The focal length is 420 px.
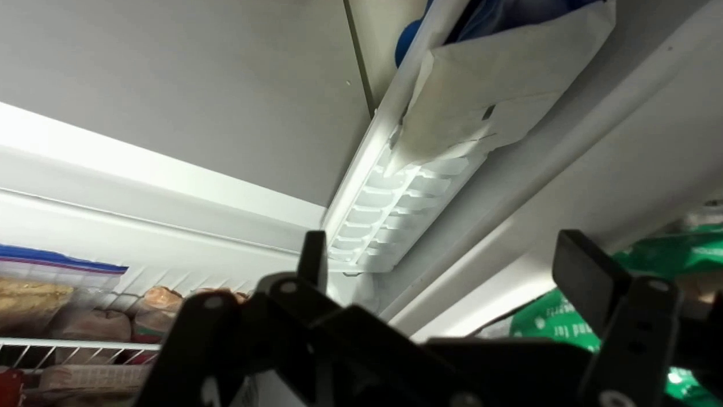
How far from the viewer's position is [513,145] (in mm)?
410

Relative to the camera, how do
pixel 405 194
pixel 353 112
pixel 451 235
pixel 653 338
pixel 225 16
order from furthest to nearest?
pixel 353 112, pixel 225 16, pixel 451 235, pixel 405 194, pixel 653 338

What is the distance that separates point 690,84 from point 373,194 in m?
0.33

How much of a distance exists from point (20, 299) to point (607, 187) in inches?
29.50

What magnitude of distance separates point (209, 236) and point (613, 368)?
0.60 m

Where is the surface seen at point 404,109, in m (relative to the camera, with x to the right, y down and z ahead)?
(0.034, -0.074, 0.331)

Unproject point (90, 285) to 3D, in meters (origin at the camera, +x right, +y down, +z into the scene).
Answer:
(-0.415, 0.126, 0.650)

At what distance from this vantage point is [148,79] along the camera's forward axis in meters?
0.57

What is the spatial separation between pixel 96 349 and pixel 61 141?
32.4cm

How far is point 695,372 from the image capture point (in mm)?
116

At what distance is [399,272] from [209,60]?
0.45m

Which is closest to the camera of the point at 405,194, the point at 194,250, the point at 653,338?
the point at 653,338

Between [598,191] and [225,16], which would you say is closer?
[598,191]

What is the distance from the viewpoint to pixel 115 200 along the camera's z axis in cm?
54.3

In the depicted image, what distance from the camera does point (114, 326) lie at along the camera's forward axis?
736mm

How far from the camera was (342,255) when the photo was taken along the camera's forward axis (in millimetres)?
557

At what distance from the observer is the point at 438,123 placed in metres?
0.29

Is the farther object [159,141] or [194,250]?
[194,250]

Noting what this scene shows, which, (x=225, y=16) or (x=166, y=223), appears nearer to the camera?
(x=166, y=223)

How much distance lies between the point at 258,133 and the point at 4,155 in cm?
30.9

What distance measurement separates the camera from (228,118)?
637 mm

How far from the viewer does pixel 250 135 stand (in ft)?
2.14

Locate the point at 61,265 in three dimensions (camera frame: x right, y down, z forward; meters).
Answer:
(-0.409, 0.084, 0.579)
